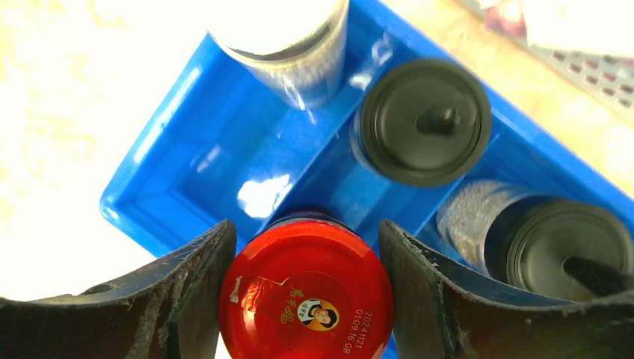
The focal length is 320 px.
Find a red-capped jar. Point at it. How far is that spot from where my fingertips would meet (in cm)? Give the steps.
Where the fingertips would meet: pixel (308, 226), depth: about 14.9 cm
Red-capped jar: pixel (306, 301), depth: about 10.6 cm
Forward = object depth - fingertip depth = 10.6 - 14.9 = -4.3 cm
Right of the fingertips: about 0.1 cm
Down from the fingertips: about 1.9 cm
Distance = sqrt(forward^2 + right^2 + down^2) = sqrt((-4.3)^2 + 0.1^2 + 1.9^2) = 4.7 cm
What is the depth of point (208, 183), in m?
0.273
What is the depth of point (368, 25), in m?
0.186
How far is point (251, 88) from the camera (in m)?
0.261
